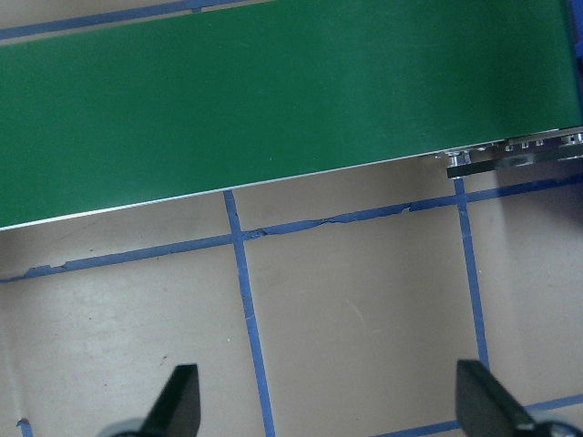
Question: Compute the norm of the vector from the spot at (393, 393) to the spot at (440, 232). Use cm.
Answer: Looks like 18.0 cm.

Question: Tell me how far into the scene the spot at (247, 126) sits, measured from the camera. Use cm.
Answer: It's 36.1 cm away.

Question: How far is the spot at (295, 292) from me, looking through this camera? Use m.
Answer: Its depth is about 0.444 m.

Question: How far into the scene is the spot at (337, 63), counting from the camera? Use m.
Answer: About 0.364 m from the camera.

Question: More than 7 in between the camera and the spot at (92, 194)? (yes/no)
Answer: yes

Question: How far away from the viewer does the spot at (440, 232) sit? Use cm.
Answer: 44.9 cm.

